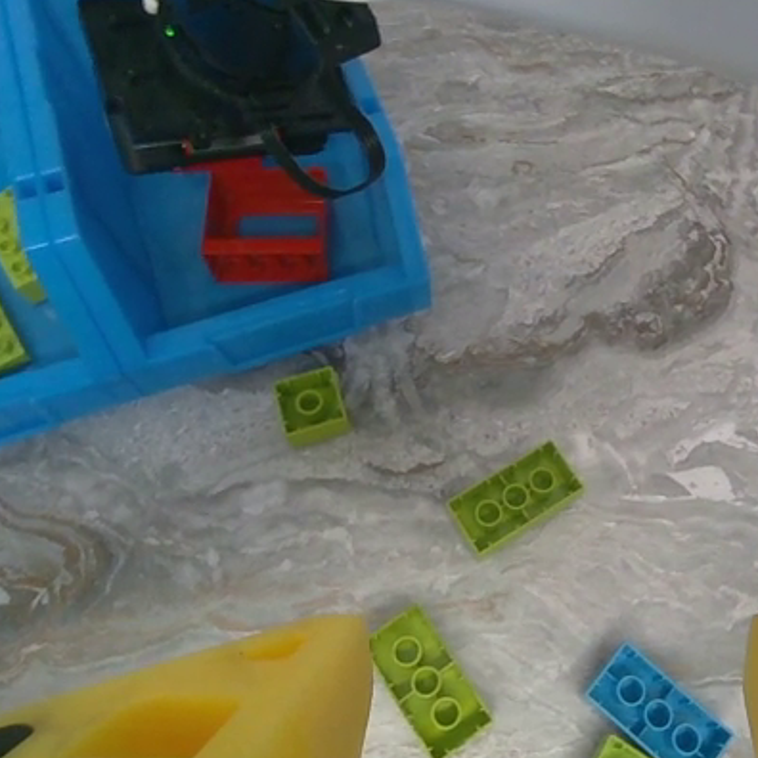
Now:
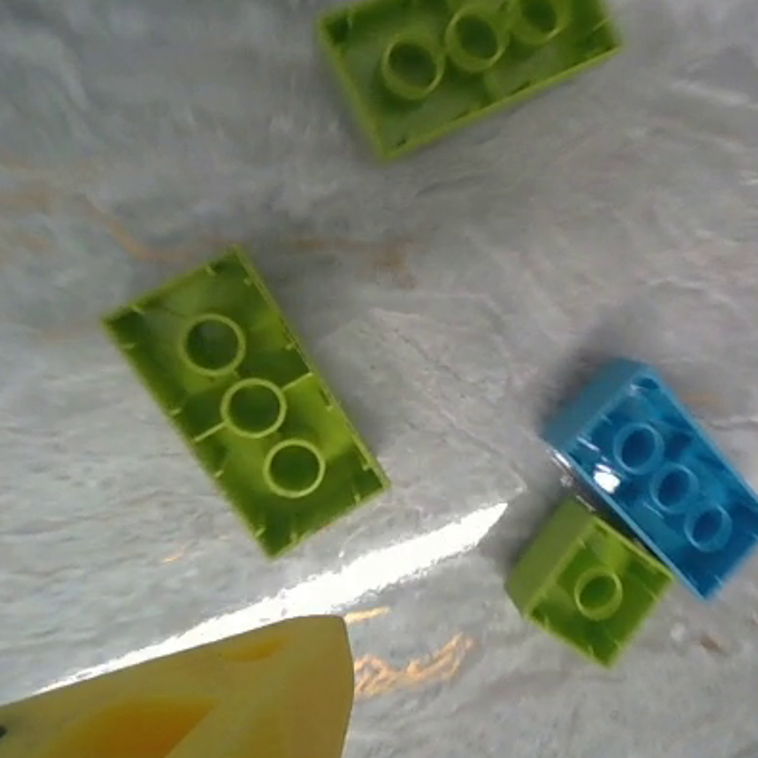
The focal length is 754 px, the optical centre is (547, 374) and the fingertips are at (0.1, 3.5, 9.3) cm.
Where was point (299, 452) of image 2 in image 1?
[448, 704]
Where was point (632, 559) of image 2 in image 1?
out of view
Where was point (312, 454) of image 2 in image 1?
[455, 705]
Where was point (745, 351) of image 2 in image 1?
[703, 635]
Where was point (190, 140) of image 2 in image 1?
[396, 563]
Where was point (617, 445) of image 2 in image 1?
[618, 689]
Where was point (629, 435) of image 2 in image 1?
[625, 683]
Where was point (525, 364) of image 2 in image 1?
[568, 656]
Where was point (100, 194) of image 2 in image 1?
[357, 592]
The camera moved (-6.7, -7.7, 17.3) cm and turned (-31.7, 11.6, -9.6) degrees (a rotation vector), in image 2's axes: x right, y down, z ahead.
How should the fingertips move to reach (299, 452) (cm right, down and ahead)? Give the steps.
Match in image 1: (448, 704)
Lens distortion: small
Corrected for the turn = (448, 704) rotated by (31.7, -11.6, 9.6) degrees = (278, 239)
Shift in y = 239 - 452 = -213 px
Pixels from centre = 239 - 374 = -135 px
Depth = (focal length * move down - pixels from centre * move ahead) / shift = (754 * (-7.7) - (-135) * 17.3) / (-213) = (-5805.8 - (-2335.5)) / (-213) = -3470.3 / (-213) = 16.3 cm
Right of the camera = (x - centre x) * depth / focal length = (299 - 547) * 16.3 / 754 = -5.4 cm
Down from the camera = (y - centre y) * depth / focal length = (452 - 374) * 16.3 / 754 = 1.7 cm
From the fingertips = (right, down, depth) - fingertips = (-5.4, 1.7, 16.3) - (0.1, 3.5, 9.3) = (-5.5, -1.8, 7.0) cm
Between the fingers? no
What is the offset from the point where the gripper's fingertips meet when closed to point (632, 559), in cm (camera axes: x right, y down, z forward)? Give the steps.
Match in image 1: out of view, so can't triangulate
Estimated depth: about 20.7 cm
Right of the camera = (x - centre x) * depth / focal length = (632 - 547) * 20.7 / 754 = 2.3 cm
Down from the camera = (y - centre y) * depth / focal length = (559 - 374) * 20.7 / 754 = 5.1 cm
From the fingertips = (right, down, depth) - fingertips = (2.3, 5.1, 20.7) - (0.1, 3.5, 9.3) = (2.2, 1.6, 11.4) cm
Between the fingers? no
